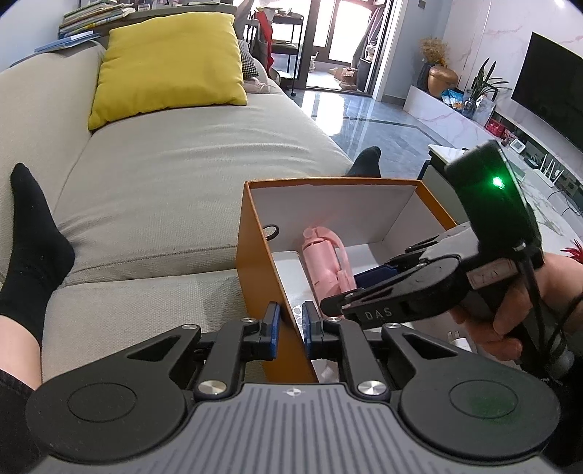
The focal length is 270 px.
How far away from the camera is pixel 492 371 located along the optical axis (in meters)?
0.057

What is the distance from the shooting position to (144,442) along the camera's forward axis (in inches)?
1.60

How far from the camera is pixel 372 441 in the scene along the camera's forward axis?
46 millimetres

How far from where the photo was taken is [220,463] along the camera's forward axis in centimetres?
4.0

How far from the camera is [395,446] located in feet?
0.141

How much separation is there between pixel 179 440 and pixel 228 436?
0.036ft

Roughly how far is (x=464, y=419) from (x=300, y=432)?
1.51 inches

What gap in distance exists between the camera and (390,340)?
0.084m

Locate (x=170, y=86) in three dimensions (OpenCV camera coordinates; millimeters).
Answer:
(-288, -381, 522)

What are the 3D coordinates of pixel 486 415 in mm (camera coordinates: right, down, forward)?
(46, 40, 44)

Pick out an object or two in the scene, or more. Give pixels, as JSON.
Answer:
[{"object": "orange box", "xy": [255, 263]}, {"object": "white case", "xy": [292, 269]}, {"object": "beige sofa", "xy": [182, 182]}, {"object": "black sock", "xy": [35, 233]}, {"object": "yellow cushion", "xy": [168, 62]}, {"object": "pink gadget", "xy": [326, 258]}]

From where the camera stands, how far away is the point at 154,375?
63mm

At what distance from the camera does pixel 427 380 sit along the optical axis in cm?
6.1

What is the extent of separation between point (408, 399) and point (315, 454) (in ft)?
0.089
